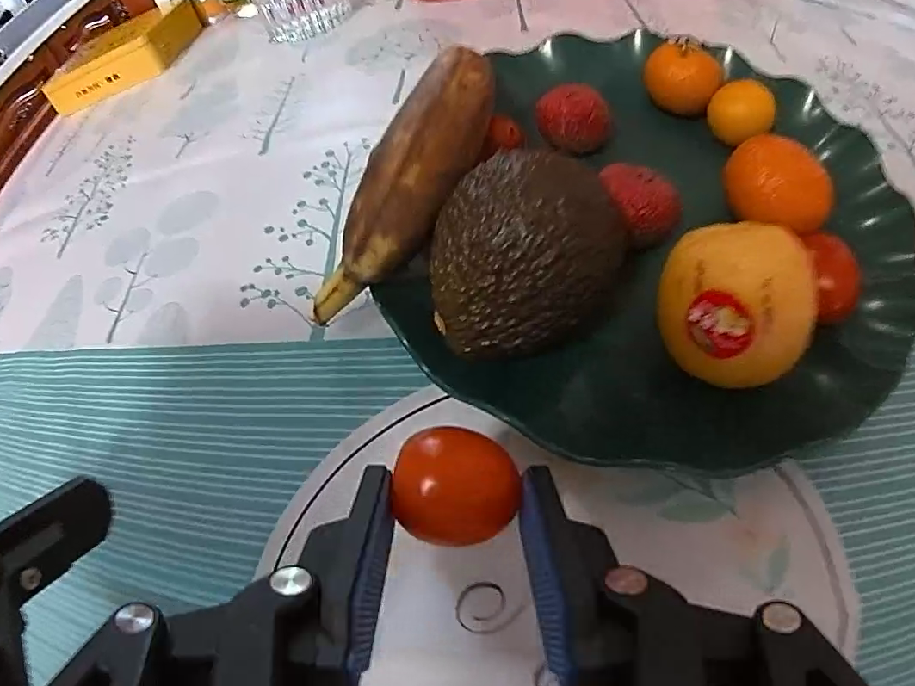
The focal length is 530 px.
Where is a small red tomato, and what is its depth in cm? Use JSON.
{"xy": [456, 485], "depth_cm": 10.7}
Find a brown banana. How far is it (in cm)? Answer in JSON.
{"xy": [424, 174], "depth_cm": 16.4}
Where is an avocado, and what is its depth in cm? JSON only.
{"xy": [523, 256], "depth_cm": 14.5}
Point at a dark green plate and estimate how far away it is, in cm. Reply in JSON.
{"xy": [644, 423], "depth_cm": 15.0}
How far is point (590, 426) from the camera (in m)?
0.150
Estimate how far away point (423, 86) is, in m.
0.184
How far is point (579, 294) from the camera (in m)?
0.150
